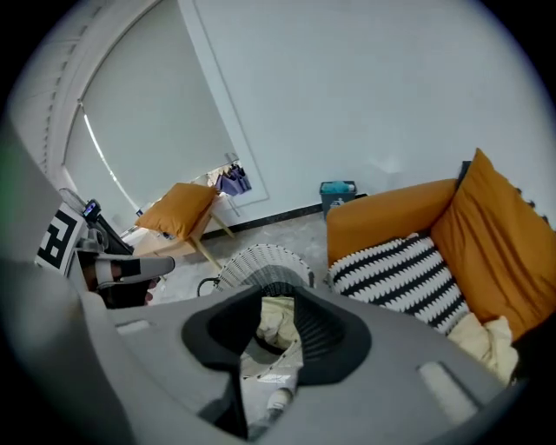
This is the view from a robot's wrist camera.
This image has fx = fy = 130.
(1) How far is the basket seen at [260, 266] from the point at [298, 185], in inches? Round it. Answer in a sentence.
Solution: The distance of the basket seen at [260, 266] from the point at [298, 185] is about 25 in.
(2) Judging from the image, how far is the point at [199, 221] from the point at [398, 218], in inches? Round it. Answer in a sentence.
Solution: The straight-line distance between the point at [199, 221] and the point at [398, 218] is 36 in.
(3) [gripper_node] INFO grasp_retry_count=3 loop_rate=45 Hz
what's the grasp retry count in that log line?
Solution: 3 retries
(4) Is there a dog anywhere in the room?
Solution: No, there's no dog in view.
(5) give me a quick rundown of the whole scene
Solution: Fisheye wrist view of a room with pale walls and a grey floor. An orange sofa on the right holds an orange cushion, a black-and-white striped item and some cream cloth, and a light wooden piece of furniture with another orange cushion is on the left. The gripper is at the bottom centre, with a striped basket just beyond it.
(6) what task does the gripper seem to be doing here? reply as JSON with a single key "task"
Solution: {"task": "picking up or placing cream-coloured cloth around a basket"}
